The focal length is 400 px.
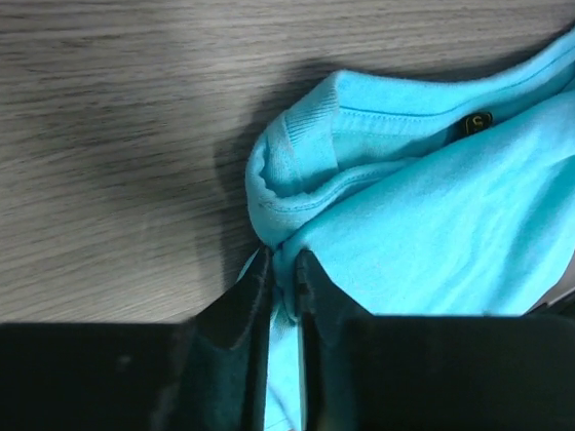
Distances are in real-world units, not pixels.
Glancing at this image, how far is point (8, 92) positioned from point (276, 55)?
0.218ft

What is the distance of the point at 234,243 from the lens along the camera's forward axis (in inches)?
5.96

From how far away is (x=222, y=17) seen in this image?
10.1 cm

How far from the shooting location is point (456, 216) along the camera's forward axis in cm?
19.3

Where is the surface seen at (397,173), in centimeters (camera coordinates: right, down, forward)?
(4.4, -1.7, 16.0)

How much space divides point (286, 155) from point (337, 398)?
0.09 m

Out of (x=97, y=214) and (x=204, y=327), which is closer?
(x=204, y=327)

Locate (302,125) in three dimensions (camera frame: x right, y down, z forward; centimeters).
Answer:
(0.5, -2.8, 12.4)

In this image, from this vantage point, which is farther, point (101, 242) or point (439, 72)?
point (439, 72)

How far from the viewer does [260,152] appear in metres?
0.12

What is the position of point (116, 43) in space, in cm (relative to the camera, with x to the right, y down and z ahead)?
(-4.0, -4.0, 9.2)

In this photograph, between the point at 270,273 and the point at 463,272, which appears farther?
the point at 463,272

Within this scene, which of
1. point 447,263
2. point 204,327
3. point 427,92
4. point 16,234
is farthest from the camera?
point 447,263

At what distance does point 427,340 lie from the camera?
33mm

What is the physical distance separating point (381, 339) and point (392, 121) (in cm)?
12.7

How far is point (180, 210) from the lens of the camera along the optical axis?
13.0 centimetres

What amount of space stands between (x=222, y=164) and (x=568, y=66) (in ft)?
0.58

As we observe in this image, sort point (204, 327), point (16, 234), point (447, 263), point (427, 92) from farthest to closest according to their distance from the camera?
point (447, 263) → point (427, 92) → point (16, 234) → point (204, 327)

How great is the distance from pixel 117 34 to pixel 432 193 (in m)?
0.12

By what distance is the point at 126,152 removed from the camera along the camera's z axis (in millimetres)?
109

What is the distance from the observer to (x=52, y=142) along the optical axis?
3.86 inches

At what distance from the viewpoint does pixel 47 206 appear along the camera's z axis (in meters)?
0.11

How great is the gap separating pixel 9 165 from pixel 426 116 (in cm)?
13.8
